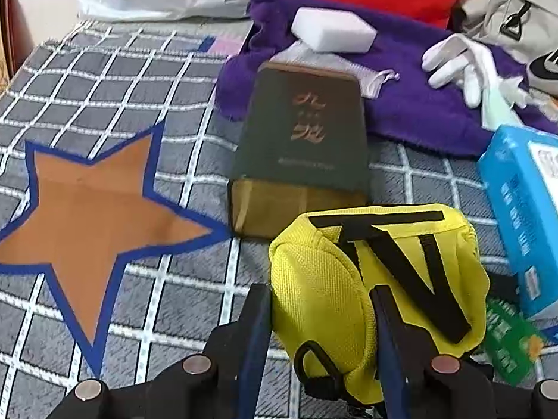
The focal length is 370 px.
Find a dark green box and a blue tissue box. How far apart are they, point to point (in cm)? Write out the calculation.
Dark green box: pixel (302, 146), depth ≈ 20.6 cm
Blue tissue box: pixel (546, 218), depth ≈ 22.3 cm
Difference in the image plane ≈ 17.5 cm
Depth difference = 22.3 - 20.6 = 1.7 cm
Straight-line distance = √(difference in the image plane² + depth difference²) = √(17.5² + 1.7²) = 17.6 cm
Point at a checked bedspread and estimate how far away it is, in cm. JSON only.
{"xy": [28, 355], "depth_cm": 15.1}
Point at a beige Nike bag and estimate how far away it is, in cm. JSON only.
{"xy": [552, 51], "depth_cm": 41.4}
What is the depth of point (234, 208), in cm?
20.8
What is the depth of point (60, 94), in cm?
27.9
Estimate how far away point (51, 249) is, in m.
0.19
